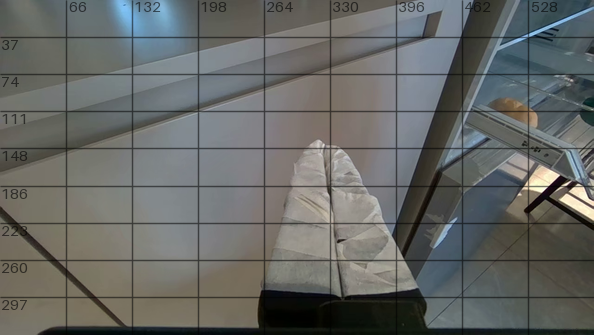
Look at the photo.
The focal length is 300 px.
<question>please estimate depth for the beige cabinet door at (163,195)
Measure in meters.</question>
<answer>0.214 metres</answer>
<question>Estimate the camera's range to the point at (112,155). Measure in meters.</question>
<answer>0.181 metres</answer>
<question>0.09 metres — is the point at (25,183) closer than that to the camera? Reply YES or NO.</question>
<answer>NO</answer>
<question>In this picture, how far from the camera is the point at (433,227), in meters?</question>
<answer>0.651 metres</answer>
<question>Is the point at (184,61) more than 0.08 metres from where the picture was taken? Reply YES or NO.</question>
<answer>YES</answer>
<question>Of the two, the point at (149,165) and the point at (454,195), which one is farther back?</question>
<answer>the point at (454,195)</answer>
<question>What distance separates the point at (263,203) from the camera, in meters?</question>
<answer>0.287 metres</answer>
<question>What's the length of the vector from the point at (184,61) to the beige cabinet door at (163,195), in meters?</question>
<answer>0.094 metres</answer>
